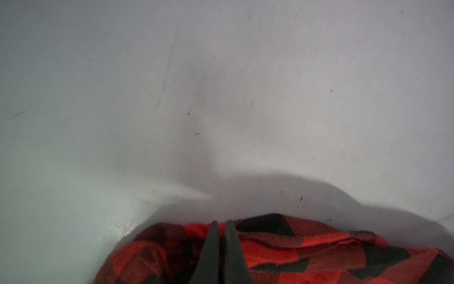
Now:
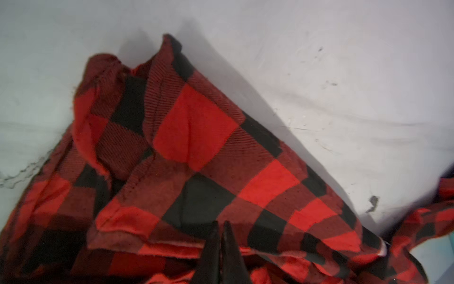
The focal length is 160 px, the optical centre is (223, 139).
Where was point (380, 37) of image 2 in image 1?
[370, 159]
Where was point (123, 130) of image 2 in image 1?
moved
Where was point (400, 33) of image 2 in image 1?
[394, 145]
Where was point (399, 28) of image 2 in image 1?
[391, 143]
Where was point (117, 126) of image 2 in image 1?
moved
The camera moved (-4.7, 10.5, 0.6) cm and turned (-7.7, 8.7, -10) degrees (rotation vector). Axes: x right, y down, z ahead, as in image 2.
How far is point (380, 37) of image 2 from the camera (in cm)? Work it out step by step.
In image 1: (370, 159)
Lens distortion: small, but non-square pixels can throw off triangulation
Depth ~ 14.9 cm
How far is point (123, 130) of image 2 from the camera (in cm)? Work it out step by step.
In image 1: it moved, so can't triangulate
Depth ~ 8.7 cm
